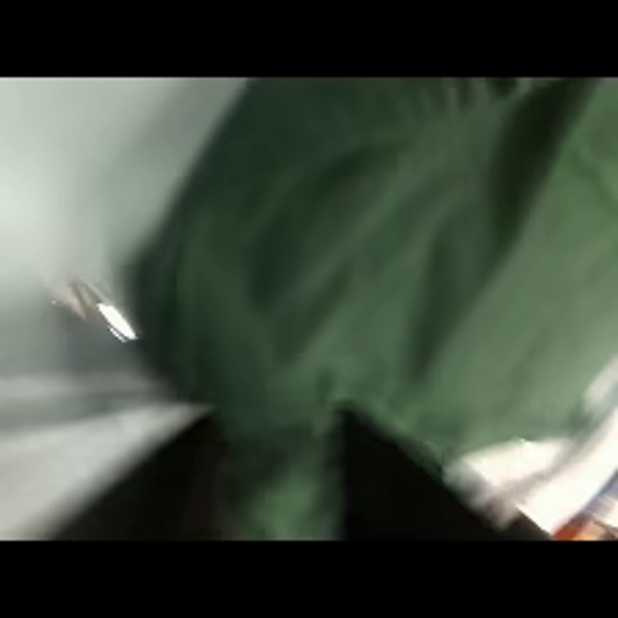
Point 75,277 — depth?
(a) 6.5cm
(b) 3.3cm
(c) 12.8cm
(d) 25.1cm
c
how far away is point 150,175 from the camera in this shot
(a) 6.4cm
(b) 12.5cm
b
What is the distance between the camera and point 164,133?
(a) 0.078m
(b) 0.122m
b
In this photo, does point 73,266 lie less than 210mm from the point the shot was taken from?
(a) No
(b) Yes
b
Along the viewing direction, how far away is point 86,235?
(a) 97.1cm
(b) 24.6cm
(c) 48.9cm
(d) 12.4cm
d
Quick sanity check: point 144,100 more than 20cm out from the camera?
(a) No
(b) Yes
a
